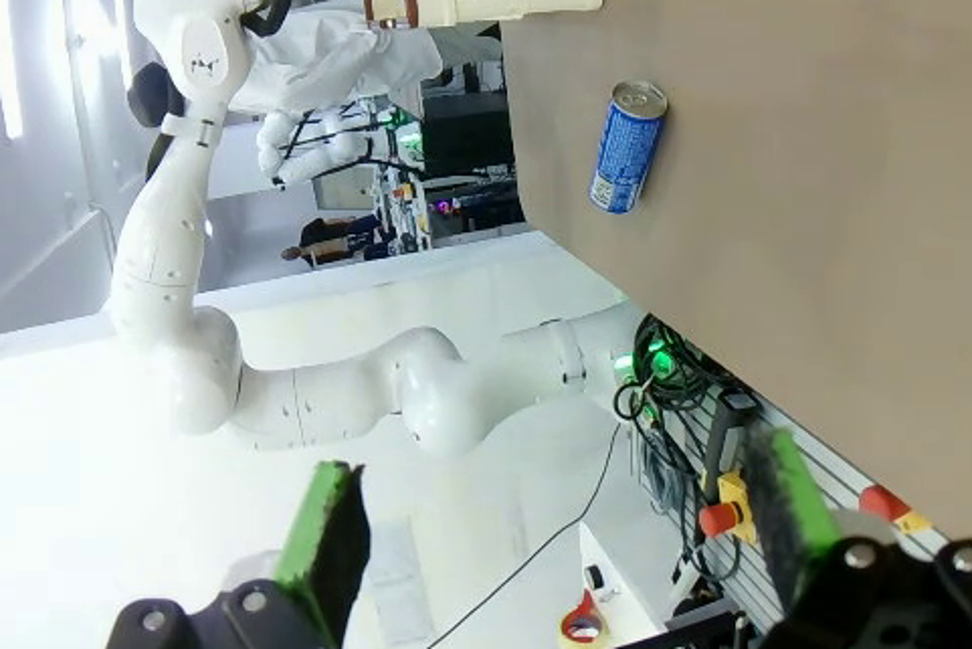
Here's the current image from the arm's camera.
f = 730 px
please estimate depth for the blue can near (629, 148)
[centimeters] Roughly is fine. 66 centimeters.
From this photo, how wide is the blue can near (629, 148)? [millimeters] 51 millimeters.
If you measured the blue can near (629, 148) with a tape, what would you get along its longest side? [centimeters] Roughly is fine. 13 centimeters.
